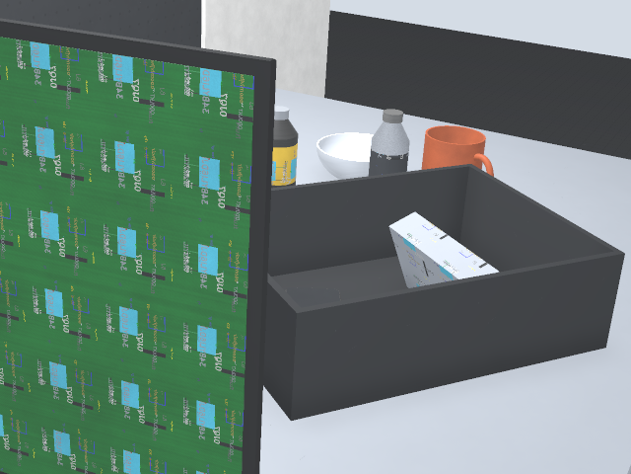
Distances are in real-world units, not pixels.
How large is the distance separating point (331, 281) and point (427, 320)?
0.27 meters

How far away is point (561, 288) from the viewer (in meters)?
1.07

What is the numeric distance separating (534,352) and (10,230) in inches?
25.65

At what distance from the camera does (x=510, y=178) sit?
64.83 inches

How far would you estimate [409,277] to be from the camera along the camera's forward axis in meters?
1.23

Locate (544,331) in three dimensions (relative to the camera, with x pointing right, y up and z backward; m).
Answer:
(0.251, -0.103, -1.088)

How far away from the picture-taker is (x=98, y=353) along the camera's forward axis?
63.7 cm

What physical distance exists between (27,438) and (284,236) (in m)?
0.59

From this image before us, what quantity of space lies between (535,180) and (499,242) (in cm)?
38.9

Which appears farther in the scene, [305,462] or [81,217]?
[305,462]

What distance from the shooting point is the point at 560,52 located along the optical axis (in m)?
5.41

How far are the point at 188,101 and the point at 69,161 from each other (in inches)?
3.64

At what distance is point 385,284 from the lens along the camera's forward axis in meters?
1.25

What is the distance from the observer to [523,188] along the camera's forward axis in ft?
5.27

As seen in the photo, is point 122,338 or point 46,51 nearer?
point 46,51

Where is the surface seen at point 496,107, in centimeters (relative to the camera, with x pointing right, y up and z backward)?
(79.5, 57.0, -437.2)

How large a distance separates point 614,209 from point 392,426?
28.44 inches

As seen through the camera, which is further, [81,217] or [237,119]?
[81,217]

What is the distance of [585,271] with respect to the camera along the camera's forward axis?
1.08 m

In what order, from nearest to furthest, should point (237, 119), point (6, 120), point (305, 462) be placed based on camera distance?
point (237, 119) → point (6, 120) → point (305, 462)

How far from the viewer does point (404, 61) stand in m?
5.03

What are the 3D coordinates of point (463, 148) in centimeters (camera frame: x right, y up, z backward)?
(21.6, 12.8, -144.8)

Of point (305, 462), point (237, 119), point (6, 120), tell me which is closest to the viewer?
point (237, 119)
